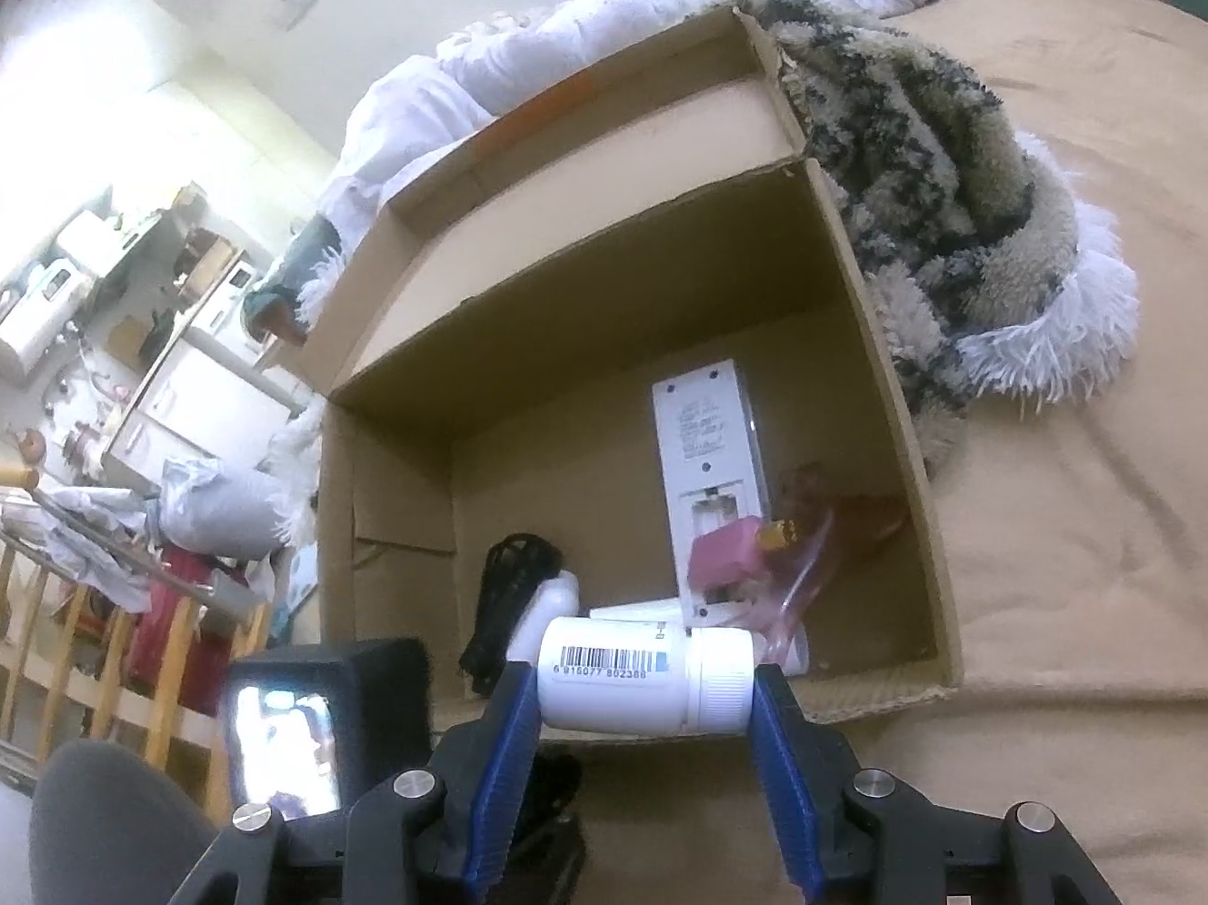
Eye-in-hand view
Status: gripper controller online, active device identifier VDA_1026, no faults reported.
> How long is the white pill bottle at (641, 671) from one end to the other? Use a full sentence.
Along its longest axis, the white pill bottle at (641, 671) measures 45 millimetres.
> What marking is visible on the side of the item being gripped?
A barcode with printed digits
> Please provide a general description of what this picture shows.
A gripper with blue-lined jaws holds a white bottle in front of an open cardboard box containing several items, which rests on a tan cloth surface in a cluttered room.
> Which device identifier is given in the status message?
VDA_1026
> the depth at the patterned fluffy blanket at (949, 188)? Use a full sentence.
The z-distance from the camera to the patterned fluffy blanket at (949, 188) is 225 millimetres.
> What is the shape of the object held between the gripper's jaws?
The held object is cylindrical.
